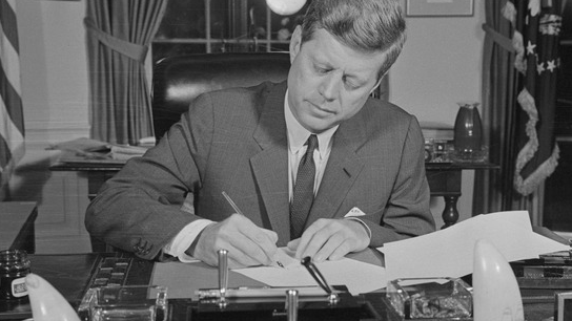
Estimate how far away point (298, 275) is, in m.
1.532
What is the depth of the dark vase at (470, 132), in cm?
402.3
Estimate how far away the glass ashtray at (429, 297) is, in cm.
125.7
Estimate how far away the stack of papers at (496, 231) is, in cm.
164.8
